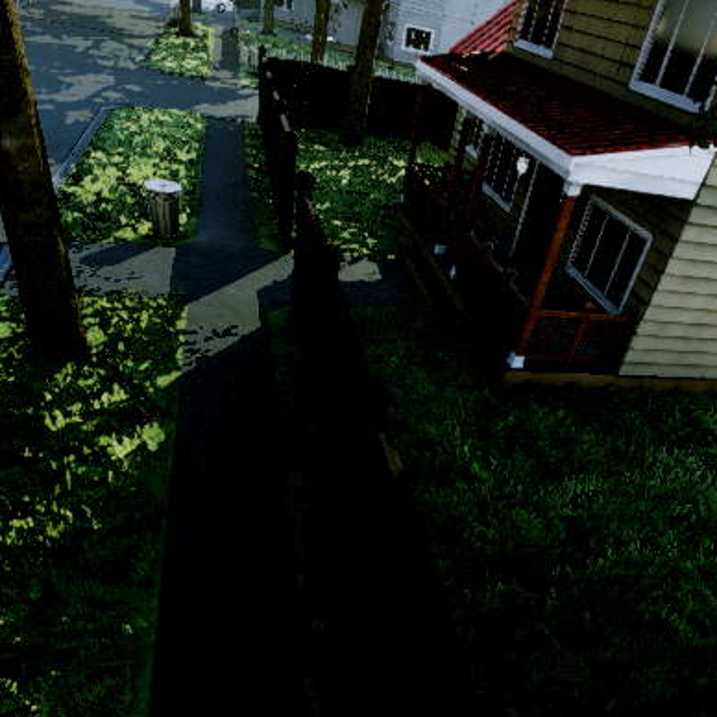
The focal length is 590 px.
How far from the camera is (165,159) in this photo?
56.6ft

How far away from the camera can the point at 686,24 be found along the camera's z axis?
8.47 metres

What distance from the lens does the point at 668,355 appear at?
9.26 metres

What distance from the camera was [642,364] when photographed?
30.4 ft

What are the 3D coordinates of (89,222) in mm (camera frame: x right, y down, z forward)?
(-5057, -2462, 12626)

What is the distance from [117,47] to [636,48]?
2815 centimetres

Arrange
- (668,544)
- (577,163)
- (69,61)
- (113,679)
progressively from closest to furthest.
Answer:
(113,679) → (668,544) → (577,163) → (69,61)

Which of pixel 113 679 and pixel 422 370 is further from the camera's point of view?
pixel 422 370

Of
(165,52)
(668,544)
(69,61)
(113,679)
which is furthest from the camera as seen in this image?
(165,52)

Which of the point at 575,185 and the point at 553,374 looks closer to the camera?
the point at 575,185

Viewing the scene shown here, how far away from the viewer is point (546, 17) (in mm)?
12540

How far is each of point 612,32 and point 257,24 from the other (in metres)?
45.1

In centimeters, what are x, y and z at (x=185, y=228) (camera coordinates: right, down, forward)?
(-342, -252, 1317)

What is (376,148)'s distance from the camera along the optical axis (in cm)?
2119

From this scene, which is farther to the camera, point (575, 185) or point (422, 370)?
point (422, 370)

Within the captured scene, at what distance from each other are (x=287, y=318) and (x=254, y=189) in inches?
273

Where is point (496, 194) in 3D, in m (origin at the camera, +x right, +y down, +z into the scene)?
(3.37, -3.75, 14.40)

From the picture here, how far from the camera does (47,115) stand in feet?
63.0

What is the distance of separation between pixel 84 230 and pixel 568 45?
9803 mm

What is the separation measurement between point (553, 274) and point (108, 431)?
833cm

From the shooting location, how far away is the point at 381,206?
15.9 metres

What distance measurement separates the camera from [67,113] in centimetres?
1976

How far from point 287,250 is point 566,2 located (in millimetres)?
6990
